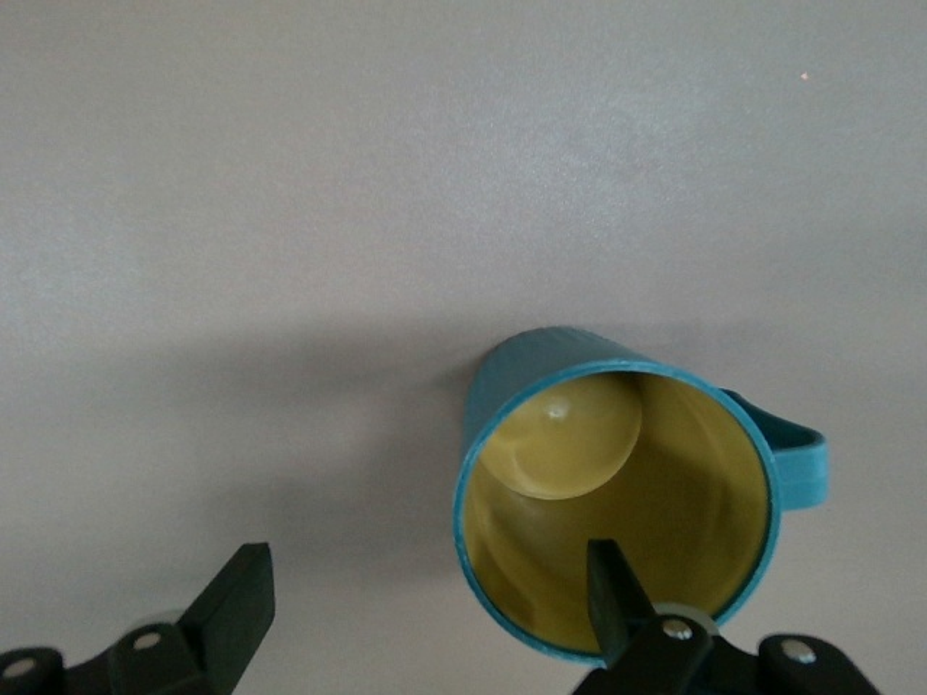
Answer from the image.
Prompt: Relative to the hand, does the cup @ (623, 494) fall on the left or right? Answer in a sentence.
Response: To center on the cup @ (623, 494), the arm must translate right.

Prompt: Project the fingertip-to-cup @ (623, 494) vector onto the approach axis: how long is it? Answer in a sentence.
Response: The fingertips would draw even with the cup @ (623, 494) after a forward move of 5.0 cm.

